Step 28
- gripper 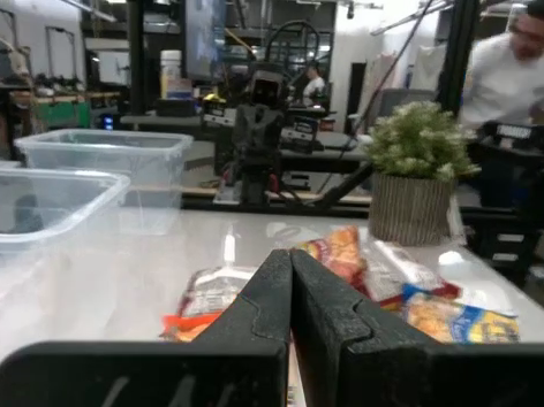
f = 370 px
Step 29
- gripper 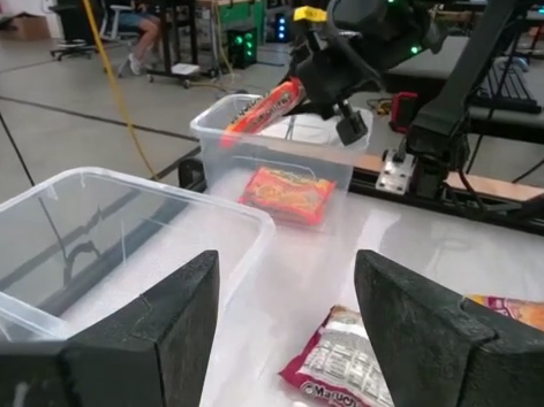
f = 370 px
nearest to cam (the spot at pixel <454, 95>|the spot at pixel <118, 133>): spot at pixel <454, 95>
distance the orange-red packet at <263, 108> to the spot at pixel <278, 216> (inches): 6.5
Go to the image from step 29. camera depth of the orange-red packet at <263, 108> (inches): 20.0
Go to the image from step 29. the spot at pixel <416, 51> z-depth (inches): 16.1
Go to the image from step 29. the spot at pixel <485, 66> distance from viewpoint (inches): 21.7
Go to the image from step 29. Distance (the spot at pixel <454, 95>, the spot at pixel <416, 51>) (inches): 7.8
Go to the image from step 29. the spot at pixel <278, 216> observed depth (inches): 22.6
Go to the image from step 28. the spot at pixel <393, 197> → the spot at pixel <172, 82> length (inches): 37.1
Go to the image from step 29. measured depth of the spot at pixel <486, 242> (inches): 22.5
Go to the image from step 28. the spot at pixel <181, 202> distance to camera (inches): 28.2
